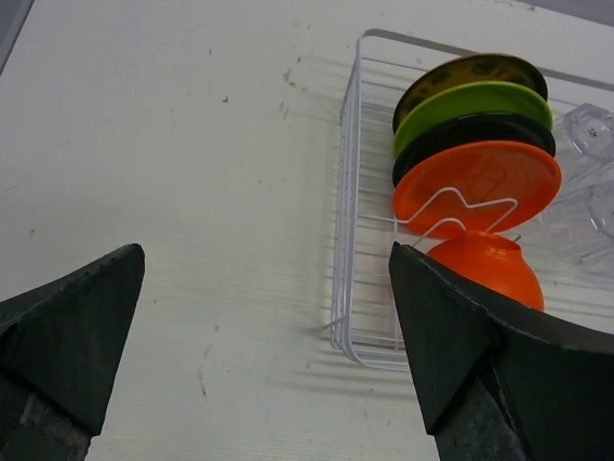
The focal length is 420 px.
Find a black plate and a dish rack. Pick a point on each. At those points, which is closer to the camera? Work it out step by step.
Black plate: at (489, 124), depth ≈ 35.7 cm
Dish rack: at (392, 60), depth ≈ 54.3 cm
Comparison: 35.7 < 54.3
Closer: black plate
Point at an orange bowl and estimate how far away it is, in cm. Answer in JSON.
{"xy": [486, 258], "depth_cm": 35.2}
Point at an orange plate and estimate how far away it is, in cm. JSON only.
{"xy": [491, 169], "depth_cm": 37.3}
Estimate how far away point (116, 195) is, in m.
0.41
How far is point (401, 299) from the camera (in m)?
0.14
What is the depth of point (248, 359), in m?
0.39
